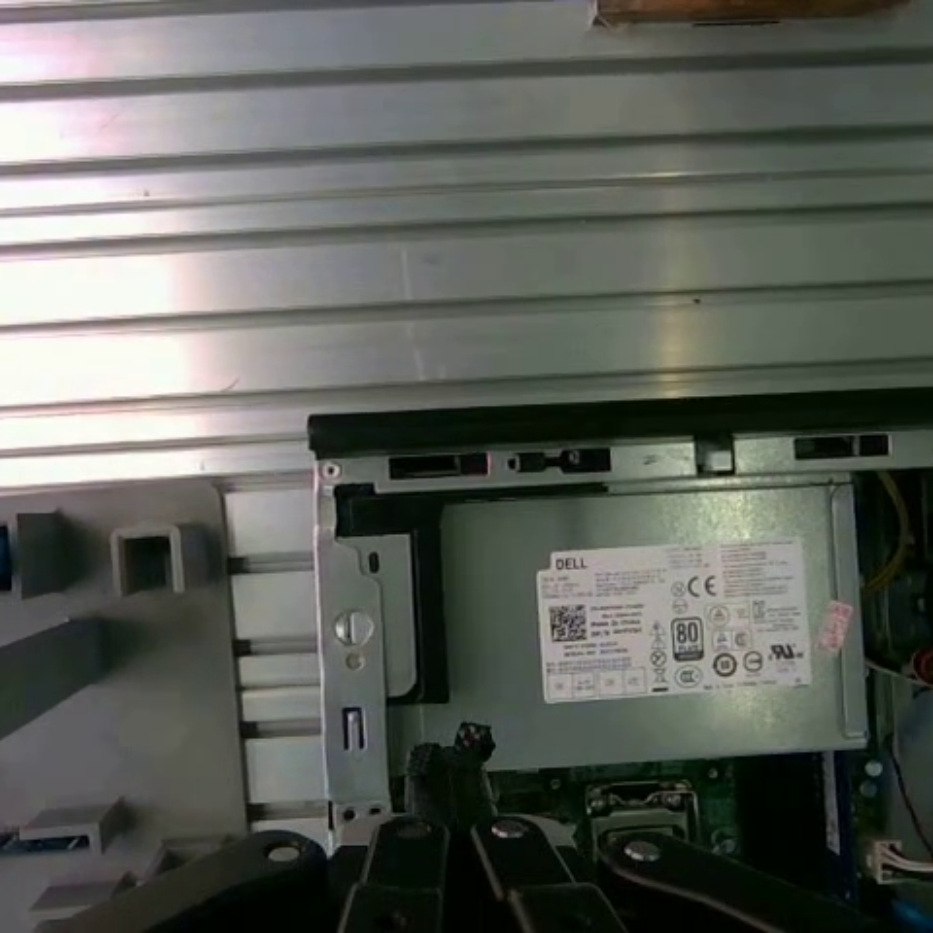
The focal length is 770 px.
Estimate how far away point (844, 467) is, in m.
0.209
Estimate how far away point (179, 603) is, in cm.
36.5
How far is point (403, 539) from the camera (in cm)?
20.4
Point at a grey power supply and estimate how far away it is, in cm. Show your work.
Pixel: (652, 621)
Edge pixels: (614, 496), (630, 760)
Size in the image = sqrt((630 - 614)^2 + (760 - 496)^2) = 264 px
Actual size: about 7.4 cm
Depth = focal length * actual size / size in the image = 770 * 7.4 / 264 = 21.6 cm
